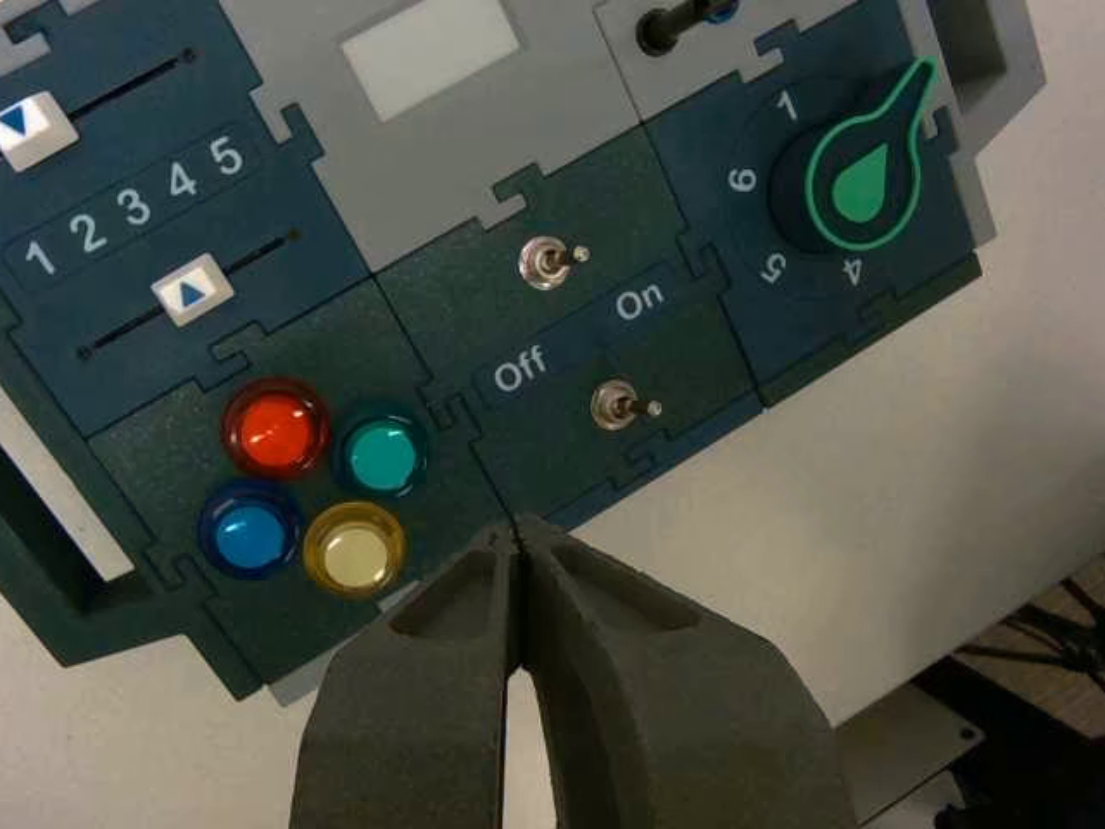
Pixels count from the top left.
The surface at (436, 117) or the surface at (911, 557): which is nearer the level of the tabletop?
the surface at (911, 557)

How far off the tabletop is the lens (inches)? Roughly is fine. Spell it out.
thirteen inches

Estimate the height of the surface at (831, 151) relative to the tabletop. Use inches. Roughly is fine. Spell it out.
four inches

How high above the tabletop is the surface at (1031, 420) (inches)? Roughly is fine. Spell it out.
zero inches

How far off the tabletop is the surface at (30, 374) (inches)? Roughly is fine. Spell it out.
three inches

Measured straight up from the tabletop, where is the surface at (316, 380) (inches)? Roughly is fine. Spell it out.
three inches

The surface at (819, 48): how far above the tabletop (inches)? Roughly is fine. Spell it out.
three inches

